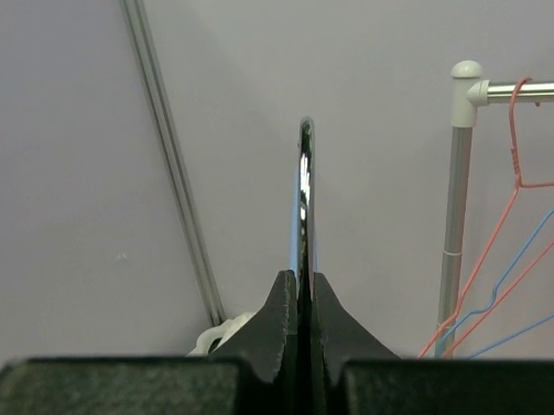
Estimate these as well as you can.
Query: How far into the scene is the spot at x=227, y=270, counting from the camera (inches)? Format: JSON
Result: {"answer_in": 40.6}
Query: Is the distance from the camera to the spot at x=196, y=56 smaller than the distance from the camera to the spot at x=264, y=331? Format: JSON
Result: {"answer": false}
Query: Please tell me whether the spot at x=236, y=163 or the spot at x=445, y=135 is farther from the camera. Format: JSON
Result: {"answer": "spot at x=236, y=163"}
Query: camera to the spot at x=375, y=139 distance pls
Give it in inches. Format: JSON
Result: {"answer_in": 27.8}
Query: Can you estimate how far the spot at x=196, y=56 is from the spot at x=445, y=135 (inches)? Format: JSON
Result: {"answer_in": 19.3}
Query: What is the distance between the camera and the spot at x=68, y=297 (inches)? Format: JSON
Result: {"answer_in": 31.6}
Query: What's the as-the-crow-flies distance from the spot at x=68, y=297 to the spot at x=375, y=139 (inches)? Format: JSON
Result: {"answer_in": 24.2}
